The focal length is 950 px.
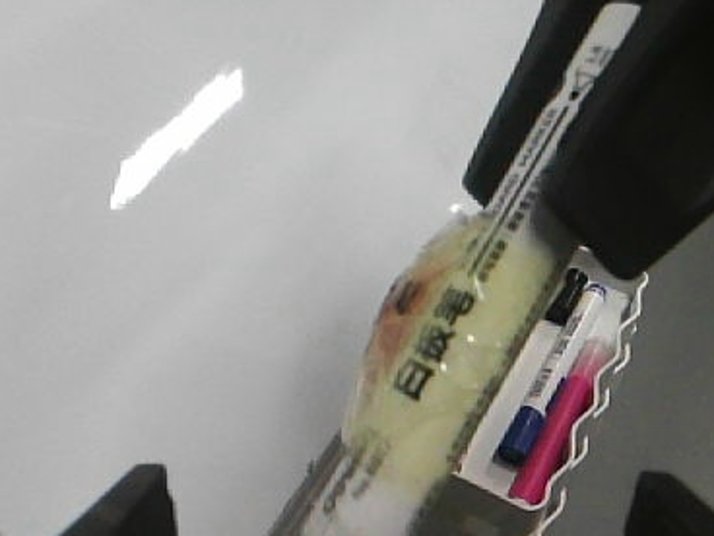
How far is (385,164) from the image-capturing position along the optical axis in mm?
323

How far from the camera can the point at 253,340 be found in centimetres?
27.1

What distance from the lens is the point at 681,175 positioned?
0.491ft

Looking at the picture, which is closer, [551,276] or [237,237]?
[551,276]

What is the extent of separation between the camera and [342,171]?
1.015 ft

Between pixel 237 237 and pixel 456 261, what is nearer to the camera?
pixel 456 261

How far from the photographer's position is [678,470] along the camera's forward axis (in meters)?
1.331

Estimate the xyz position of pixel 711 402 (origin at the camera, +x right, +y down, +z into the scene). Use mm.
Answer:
(526, 200, 1403)

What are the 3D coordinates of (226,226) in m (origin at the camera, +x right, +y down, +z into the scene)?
(-0.037, -0.012, 0.274)

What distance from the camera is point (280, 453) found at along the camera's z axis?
26.9 cm

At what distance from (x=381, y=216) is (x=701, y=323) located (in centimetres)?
131.1

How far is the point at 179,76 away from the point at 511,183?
0.139 metres

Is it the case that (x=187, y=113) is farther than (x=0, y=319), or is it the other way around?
(x=187, y=113)

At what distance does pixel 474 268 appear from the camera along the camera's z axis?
0.155 metres

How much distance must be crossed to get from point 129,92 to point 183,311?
60 millimetres

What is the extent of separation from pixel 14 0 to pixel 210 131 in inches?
2.39

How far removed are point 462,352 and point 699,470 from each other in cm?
129.6

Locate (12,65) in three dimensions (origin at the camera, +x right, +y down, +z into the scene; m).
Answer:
(-0.084, -0.049, 0.238)

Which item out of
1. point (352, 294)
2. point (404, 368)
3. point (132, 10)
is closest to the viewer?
point (404, 368)

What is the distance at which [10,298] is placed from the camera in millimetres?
226

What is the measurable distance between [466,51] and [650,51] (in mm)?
232

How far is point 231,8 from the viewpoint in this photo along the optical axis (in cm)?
29.0

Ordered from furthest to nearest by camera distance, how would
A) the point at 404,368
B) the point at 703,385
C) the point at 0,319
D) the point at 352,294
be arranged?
the point at 703,385
the point at 352,294
the point at 0,319
the point at 404,368
